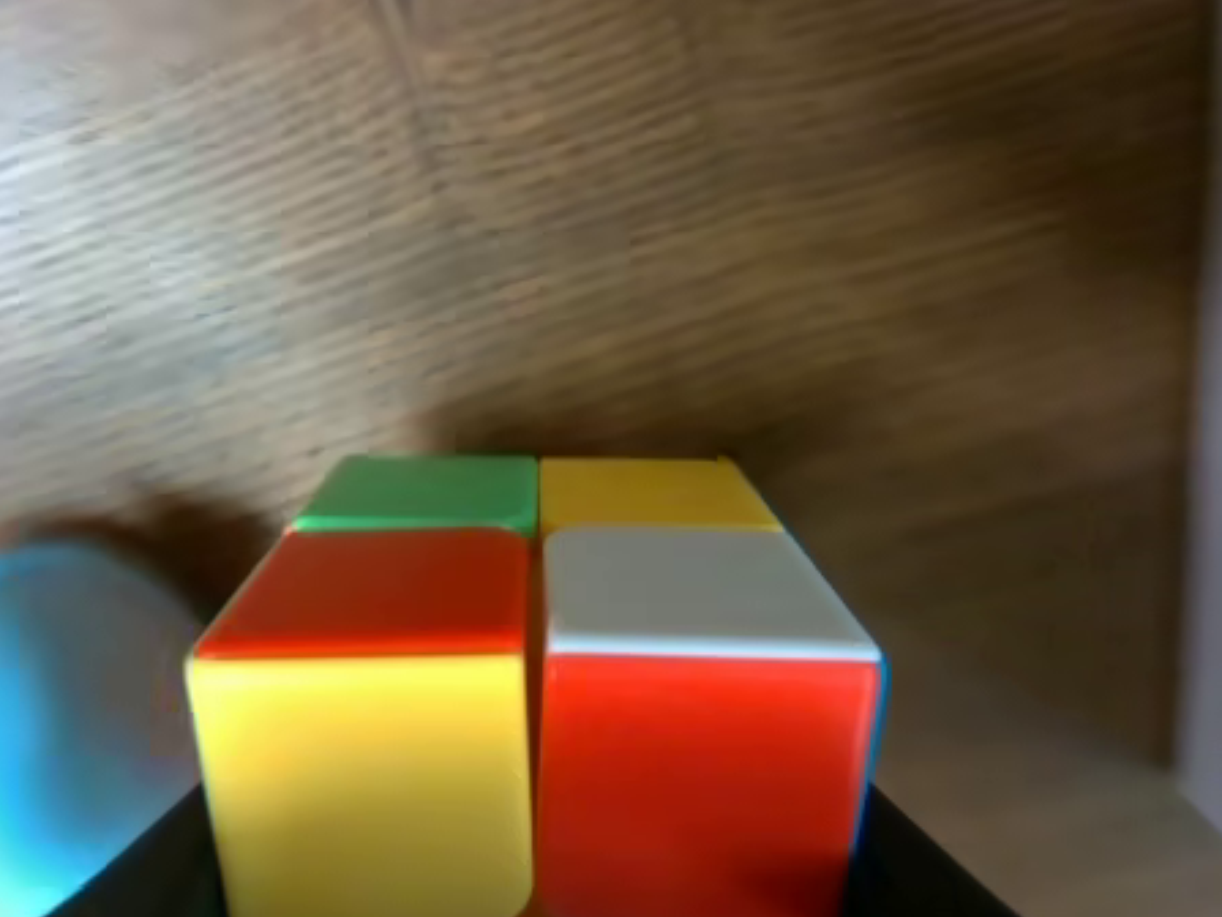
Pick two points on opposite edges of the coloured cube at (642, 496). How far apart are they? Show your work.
Real size ≈ 2.5 cm
Edge pixels: (541, 496), (756, 496)
Size in pixels = 756 − 541 = 215 px
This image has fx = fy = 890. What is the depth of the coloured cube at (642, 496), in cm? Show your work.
Distance from the camera = focal length × real size ÷ size in pixels = 890 × 2.5 ÷ 215 = 10.3 cm
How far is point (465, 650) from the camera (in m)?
0.066
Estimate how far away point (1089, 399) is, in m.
0.125
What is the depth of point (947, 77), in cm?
11.1
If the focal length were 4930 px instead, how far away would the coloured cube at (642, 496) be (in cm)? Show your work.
Distance from the camera = focal length × real size ÷ size in pixels = 4930 × 2.5 ÷ 215 = 57.3 cm
